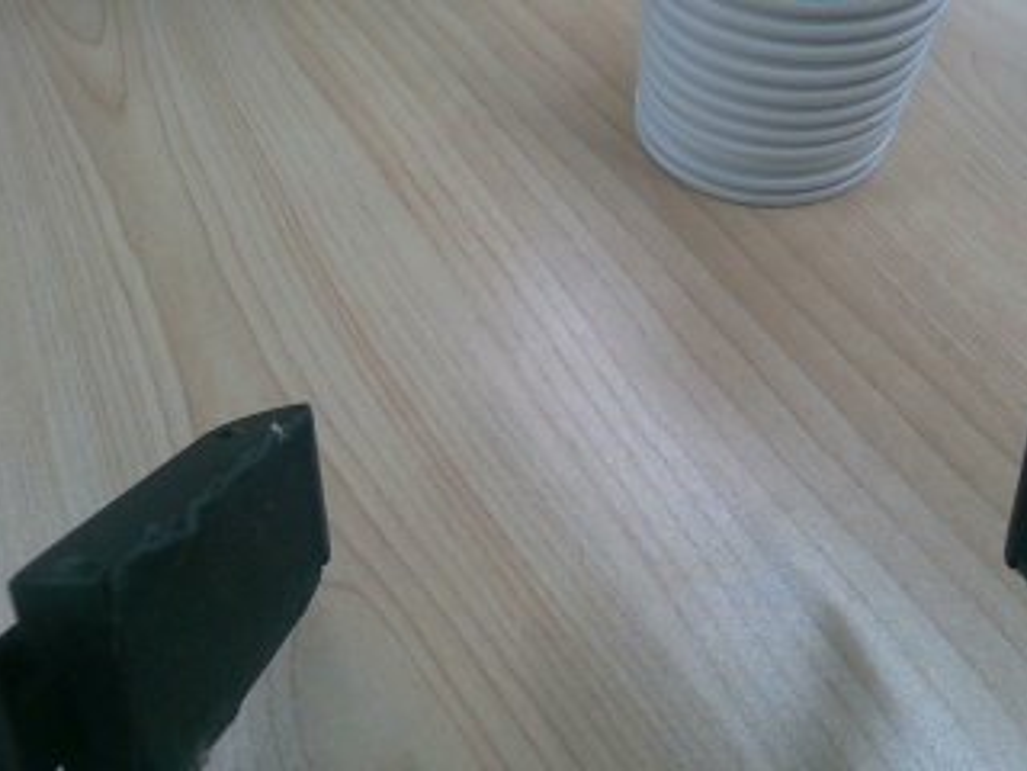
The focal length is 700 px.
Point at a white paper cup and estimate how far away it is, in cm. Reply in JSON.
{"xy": [775, 78], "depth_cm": 15.3}
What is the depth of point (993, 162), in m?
0.19
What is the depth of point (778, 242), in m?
0.18
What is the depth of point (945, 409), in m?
0.15
